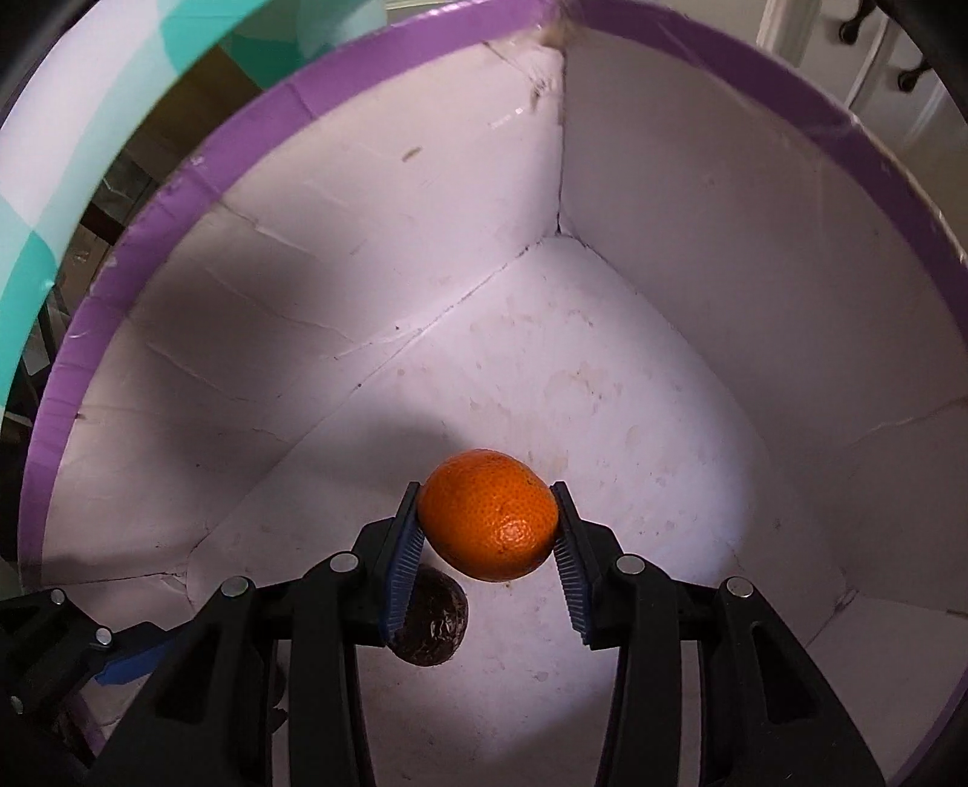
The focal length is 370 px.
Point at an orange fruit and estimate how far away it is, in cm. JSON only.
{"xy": [485, 512], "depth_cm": 8.6}
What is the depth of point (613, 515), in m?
0.158
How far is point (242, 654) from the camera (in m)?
0.043
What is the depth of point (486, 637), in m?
0.146
